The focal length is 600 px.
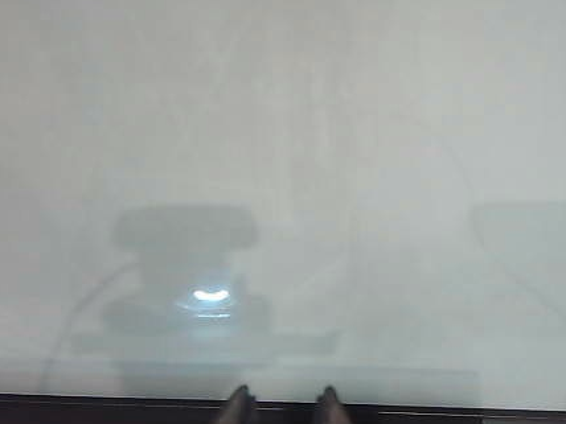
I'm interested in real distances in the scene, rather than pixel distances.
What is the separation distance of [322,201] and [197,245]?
2.92 inches

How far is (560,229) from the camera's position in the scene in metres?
0.317

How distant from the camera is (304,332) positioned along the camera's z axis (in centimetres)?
36.1

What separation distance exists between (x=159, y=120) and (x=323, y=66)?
0.088 metres

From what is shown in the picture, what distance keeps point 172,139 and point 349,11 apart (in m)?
0.111

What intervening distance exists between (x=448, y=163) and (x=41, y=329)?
256 millimetres

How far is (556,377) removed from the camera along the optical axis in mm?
356

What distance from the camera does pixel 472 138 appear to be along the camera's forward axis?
0.298 meters

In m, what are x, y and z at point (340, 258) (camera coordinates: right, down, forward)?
(0.032, 0.026, 0.337)

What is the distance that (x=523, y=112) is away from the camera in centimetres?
29.0

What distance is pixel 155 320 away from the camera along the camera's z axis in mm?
366

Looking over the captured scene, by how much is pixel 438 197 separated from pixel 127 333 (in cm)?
20.0

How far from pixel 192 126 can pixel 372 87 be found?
0.307 feet

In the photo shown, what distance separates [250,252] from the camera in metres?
0.341

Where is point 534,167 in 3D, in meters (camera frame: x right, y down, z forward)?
(0.131, -0.023, 0.301)

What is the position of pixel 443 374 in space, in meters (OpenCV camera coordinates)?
(0.098, 0.099, 0.365)

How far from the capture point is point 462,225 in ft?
1.052

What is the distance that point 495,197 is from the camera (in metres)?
0.311
